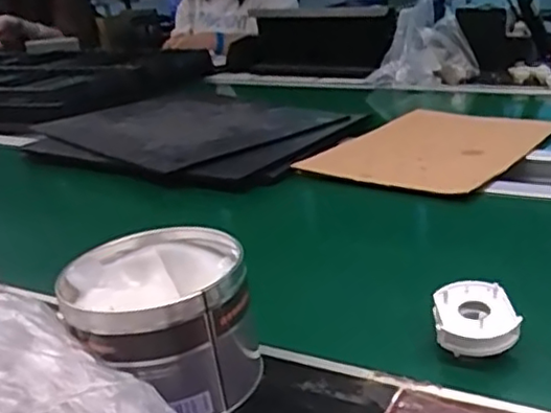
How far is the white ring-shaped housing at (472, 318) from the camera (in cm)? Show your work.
Opposite edges: (433, 318), (523, 318)
Real span: about 7.1 cm
Apparent span = 523 - 433 = 90 px
Focal length: about 660 px
Depth = focal length * real span / apparent span = 660 * 7.1 / 90 = 52.1 cm
